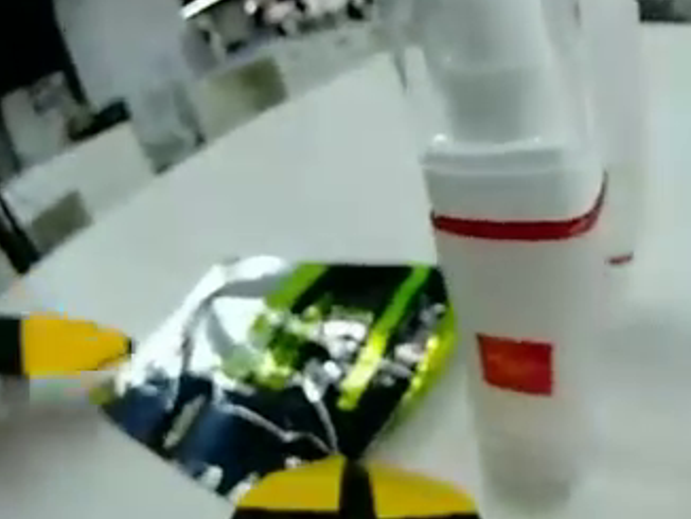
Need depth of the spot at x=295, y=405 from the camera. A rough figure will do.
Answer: 6 in
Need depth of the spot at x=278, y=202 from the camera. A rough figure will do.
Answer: 13 in
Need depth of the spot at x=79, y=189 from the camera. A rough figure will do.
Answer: 68 in
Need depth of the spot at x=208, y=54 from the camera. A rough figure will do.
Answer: 150 in
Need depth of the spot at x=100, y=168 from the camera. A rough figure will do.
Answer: 70 in
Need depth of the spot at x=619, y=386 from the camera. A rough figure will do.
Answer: 5 in
